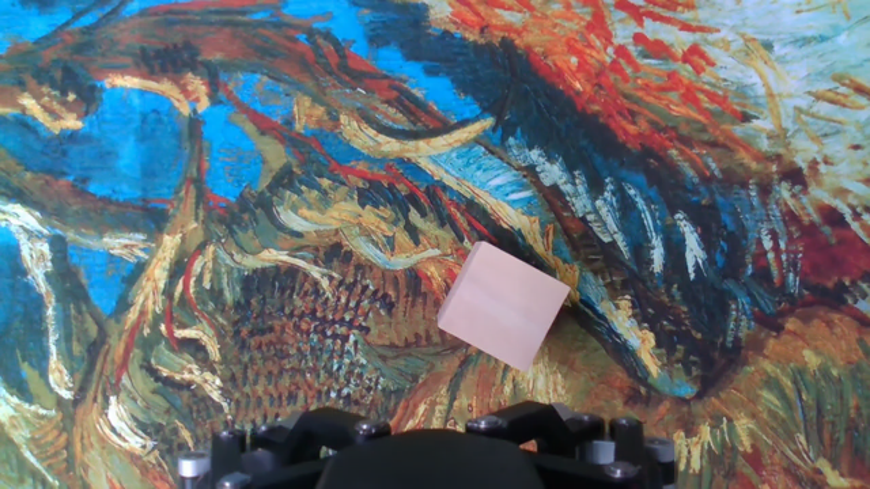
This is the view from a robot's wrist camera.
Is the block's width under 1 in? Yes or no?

no

